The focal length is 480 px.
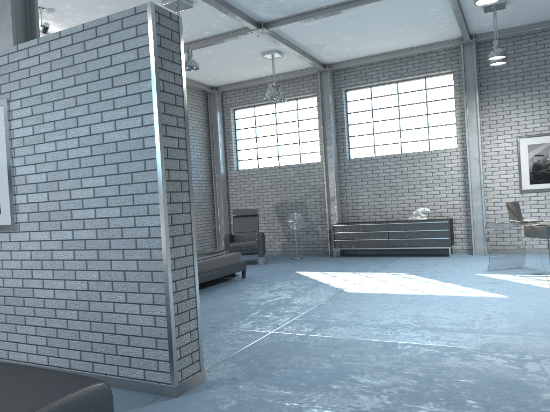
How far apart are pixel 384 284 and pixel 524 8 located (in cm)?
496

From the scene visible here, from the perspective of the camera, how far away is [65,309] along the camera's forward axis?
3.45 meters

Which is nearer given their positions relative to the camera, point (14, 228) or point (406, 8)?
point (14, 228)

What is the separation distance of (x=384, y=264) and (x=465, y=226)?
1.98 meters

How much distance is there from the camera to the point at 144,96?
304 centimetres

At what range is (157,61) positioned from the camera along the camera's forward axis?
3013mm

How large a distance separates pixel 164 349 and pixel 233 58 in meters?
7.16

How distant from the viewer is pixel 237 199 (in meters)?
11.3

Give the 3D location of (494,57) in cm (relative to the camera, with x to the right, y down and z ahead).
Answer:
(330, -223, 715)

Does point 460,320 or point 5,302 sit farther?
point 460,320

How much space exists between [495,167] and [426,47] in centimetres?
260

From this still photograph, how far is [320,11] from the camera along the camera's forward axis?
7.01 meters

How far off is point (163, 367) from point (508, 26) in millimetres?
8192

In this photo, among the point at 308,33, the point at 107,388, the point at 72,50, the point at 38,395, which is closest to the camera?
the point at 38,395

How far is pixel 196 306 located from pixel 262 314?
1.99 metres

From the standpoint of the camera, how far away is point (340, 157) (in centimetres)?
1010

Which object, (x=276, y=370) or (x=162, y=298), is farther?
(x=276, y=370)

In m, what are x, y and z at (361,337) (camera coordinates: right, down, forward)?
(0.74, 1.12, 4.06)

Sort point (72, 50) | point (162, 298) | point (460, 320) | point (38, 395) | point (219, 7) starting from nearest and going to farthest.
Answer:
point (38, 395)
point (162, 298)
point (72, 50)
point (460, 320)
point (219, 7)

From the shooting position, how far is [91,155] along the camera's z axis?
3278 mm

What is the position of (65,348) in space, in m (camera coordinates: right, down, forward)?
(-1.53, 1.04, 3.46)

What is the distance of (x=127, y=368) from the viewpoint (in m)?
3.19

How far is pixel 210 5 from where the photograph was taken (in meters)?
6.36
